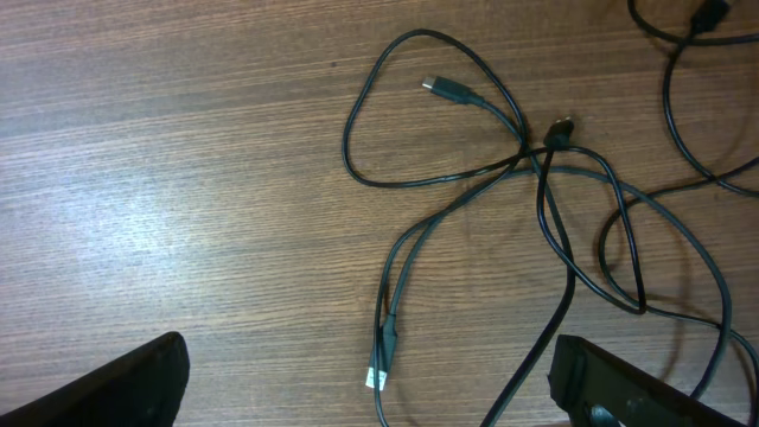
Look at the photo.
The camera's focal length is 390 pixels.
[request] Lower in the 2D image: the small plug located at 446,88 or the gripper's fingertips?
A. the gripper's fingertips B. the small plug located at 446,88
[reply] A
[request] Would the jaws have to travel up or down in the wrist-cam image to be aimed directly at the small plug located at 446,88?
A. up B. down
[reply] A
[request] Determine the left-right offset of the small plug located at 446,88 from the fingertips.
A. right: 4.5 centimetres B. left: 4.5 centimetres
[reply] A
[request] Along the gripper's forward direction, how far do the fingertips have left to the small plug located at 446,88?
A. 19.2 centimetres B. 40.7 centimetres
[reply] A
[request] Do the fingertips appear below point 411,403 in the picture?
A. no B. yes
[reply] A
